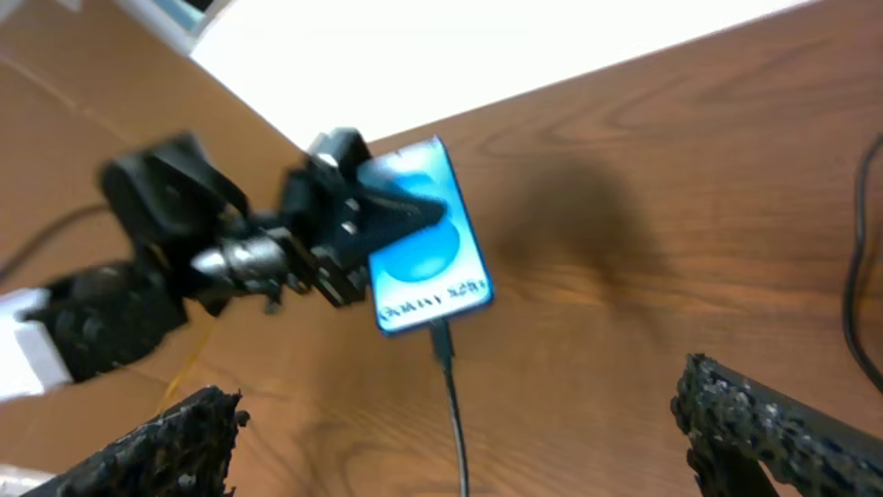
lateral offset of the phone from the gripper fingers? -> 0.005 m to the left
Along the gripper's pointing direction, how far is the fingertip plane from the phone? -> 0.175 m
